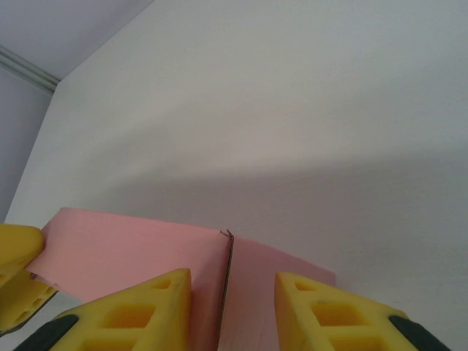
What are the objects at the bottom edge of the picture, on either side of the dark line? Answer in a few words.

Yellow gripper fingers

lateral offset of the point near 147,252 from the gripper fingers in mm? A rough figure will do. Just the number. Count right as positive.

-38

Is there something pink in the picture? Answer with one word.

Yes

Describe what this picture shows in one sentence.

A robot gripper with yellow fingers is positioned over a pink, flat-sided item with a dark edge or seam, lying on a plain pale surface.

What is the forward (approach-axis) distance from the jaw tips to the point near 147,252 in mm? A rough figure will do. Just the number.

25

